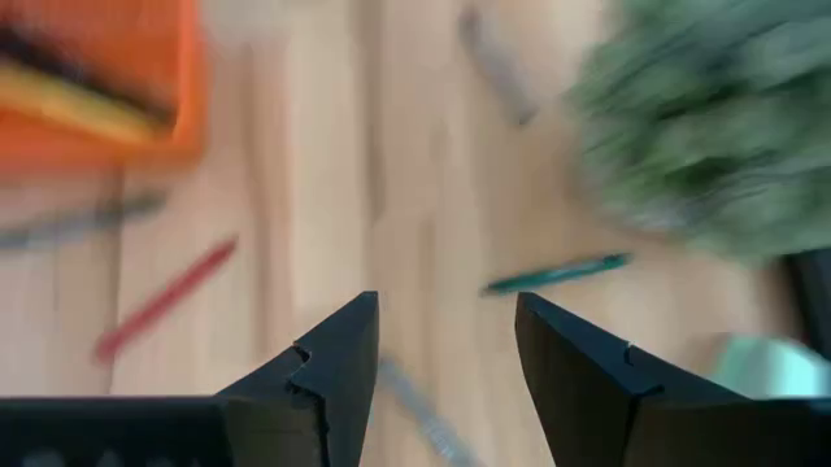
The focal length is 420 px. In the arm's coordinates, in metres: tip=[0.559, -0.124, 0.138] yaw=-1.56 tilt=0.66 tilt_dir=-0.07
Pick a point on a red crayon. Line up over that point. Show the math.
Red crayon: pixel (113, 341)
Going straight down, the gripper lands at: (415, 339)
Offset right in the picture ~ -0.159 m
Offset up in the picture ~ -0.002 m
Picture right, in the arm's axes = (cos(yaw), sin(yaw)) = (cos(-1.56), sin(-1.56)) = (0.011, -1.000)
Picture up, in the arm's axes = (-sin(yaw), cos(yaw)) = (1.000, 0.011)
Move = offset right * picture right + offset up * picture up = -0.159 * (0.011, -1.000) + (-0.002) * (1.000, 0.011) = (-0.004, 0.159) m
Target = tip + move = (0.559, -0.124) + (-0.004, 0.159) = (0.555, 0.035) m
Distance to move = sqrt((-0.004)**2 + 0.159**2) = 0.159 m
Lined up to begin with (within 0.02 m)? 0.159 >= 0.02, so no
